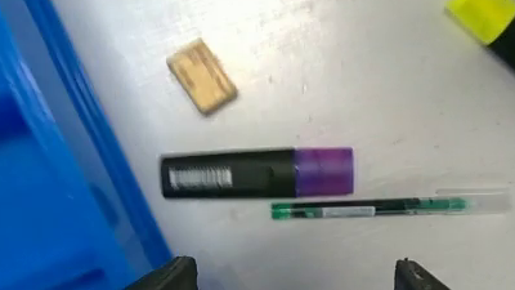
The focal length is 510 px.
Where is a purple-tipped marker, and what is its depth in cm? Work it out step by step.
Position in the image: (316, 172)
Edges: (161, 178), (352, 170)
Apparent span = sqrt((352 - 161)**2 + (178 - 170)**2) = 191 px
Physical span ~ 10.4 cm
Depth = focal length * physical span / apparent span = 510 * 10.4 / 191 = 27.8 cm
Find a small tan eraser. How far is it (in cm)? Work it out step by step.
Position in the image: (198, 71)
Edges: (183, 48), (221, 105)
Apparent span = sqrt((221 - 183)**2 + (105 - 48)**2) = 69 px
Physical span ~ 3.5 cm
Depth = focal length * physical span / apparent span = 510 * 3.5 / 69 = 25.9 cm
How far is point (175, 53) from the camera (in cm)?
27.2
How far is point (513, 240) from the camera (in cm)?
30.9
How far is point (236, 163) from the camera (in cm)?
27.2
